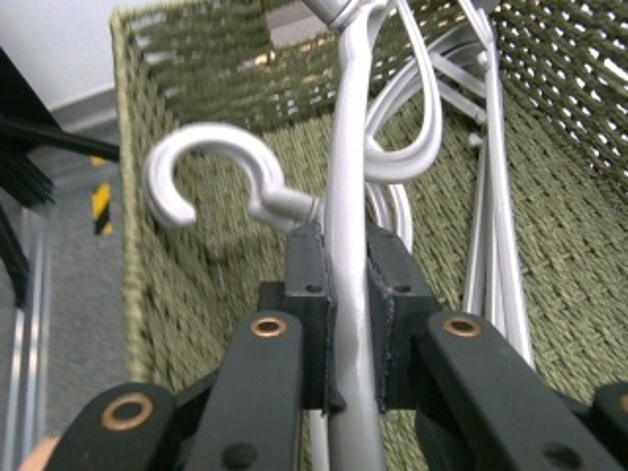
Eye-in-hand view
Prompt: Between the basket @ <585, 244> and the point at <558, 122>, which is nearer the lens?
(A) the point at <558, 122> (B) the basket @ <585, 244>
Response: B

